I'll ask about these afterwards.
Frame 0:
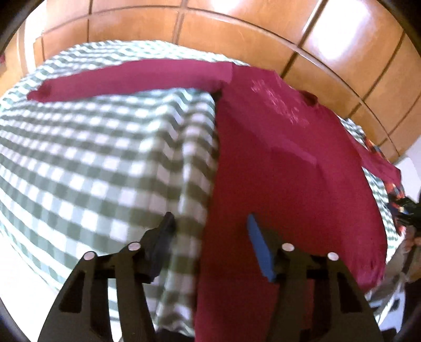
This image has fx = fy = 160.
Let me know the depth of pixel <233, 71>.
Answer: The image puts pixel <233, 71> at a depth of 279 millimetres.
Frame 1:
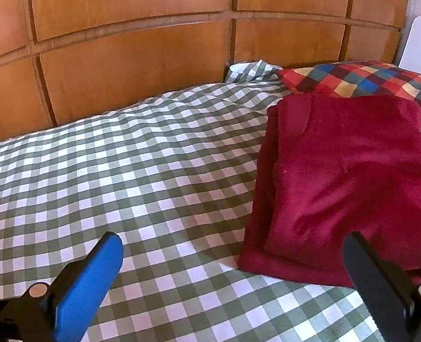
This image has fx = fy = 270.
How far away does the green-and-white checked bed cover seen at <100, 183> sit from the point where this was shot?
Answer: Looking through the camera, the green-and-white checked bed cover seen at <100, 183> is about 307 millimetres away.
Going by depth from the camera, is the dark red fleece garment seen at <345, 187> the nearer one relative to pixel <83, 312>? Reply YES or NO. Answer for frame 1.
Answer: NO
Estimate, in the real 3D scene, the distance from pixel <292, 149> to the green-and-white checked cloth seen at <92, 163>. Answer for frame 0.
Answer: Measured in 3D, the distance from pixel <292, 149> to the green-and-white checked cloth seen at <92, 163> is 241 millimetres.
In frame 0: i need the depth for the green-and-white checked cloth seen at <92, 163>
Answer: In camera coordinates, the green-and-white checked cloth seen at <92, 163> has a depth of 128 millimetres.
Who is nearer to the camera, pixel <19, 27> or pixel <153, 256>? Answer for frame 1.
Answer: Of the two, pixel <19, 27> and pixel <153, 256>, the one nearest the camera is pixel <153, 256>.
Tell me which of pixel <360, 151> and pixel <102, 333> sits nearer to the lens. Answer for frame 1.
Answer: For pixel <360, 151> versus pixel <102, 333>, closer to the camera is pixel <102, 333>.
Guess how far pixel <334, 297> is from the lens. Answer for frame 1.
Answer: Seen from the camera, pixel <334, 297> lies at a depth of 194 millimetres.
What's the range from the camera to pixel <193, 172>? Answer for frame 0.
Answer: Looking through the camera, pixel <193, 172> is about 141 millimetres away.
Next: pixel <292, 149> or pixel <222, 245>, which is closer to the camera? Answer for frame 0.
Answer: Of pixel <292, 149> and pixel <222, 245>, nearest the camera position is pixel <222, 245>.
